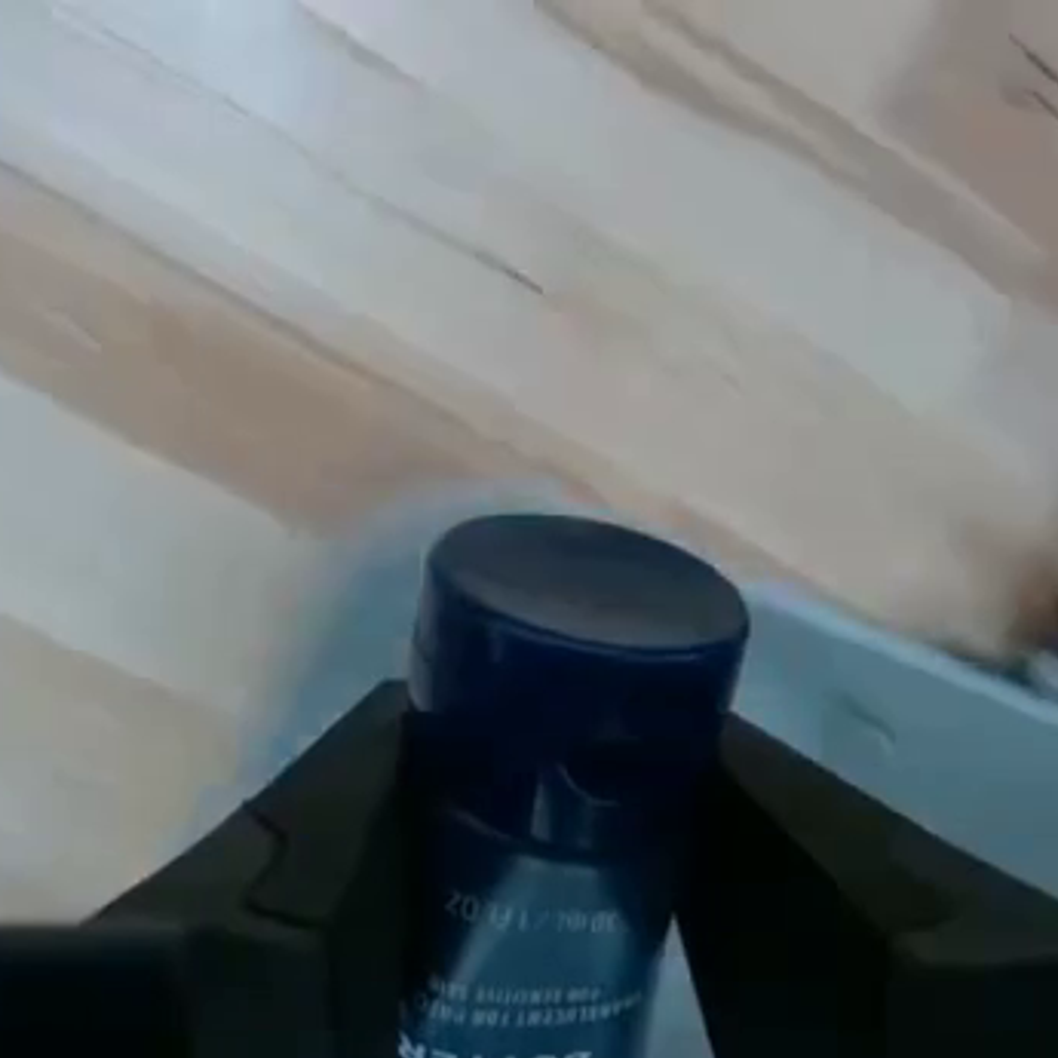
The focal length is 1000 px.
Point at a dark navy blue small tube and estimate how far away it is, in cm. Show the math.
Location: (544, 805)
Opposite edges: (416, 803), (691, 828)
Apparent size = sqrt((691 - 416)^2 + (828 - 803)^2) = 276 px
Real size ≈ 2.3 cm
Distance from the camera = focal length * real size / apparent size = 1000 * 2.3 / 276 = 8.3 cm
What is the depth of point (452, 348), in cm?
20.3
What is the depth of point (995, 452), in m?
0.226
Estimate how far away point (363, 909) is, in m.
0.068
